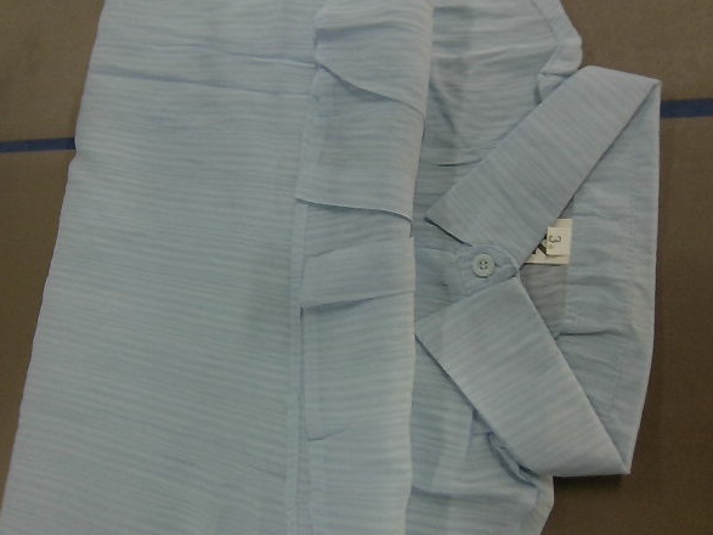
What's the z-distance of point column 431, row 34 from the camera? No need to be exact.

13 inches

Could you estimate how far point column 428, row 330 is from the camera? No need to be exact.

12 inches

Let me know the depth of point column 582, row 345. No need to be exact.

11 inches

Which of point column 199, row 444 and point column 689, row 388 is the camera farther from?

point column 199, row 444

Distance of point column 199, row 444 relative to point column 445, row 265? No need to be exact.

7 inches

Can you estimate how far point column 582, row 345 is from point column 431, row 34? No need to be exact.

8 inches

Could you estimate how far point column 474, row 490 is from the camera? No need to be exact.

11 inches

Need depth of point column 445, row 265 from the camera. No need to be exact.

12 inches

